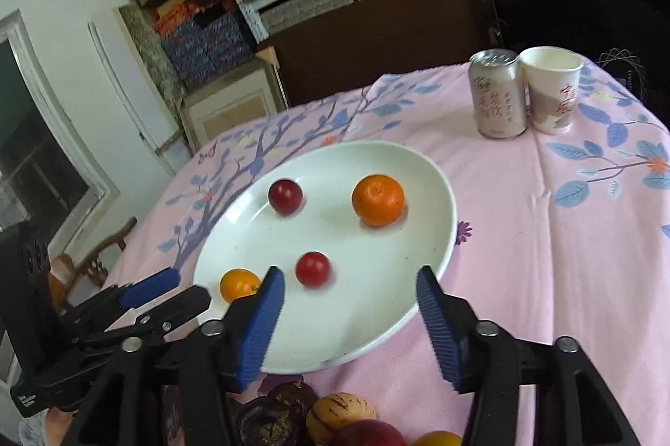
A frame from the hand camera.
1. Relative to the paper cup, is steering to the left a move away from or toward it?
Away from.
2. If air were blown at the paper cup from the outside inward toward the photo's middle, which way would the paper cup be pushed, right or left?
Left.
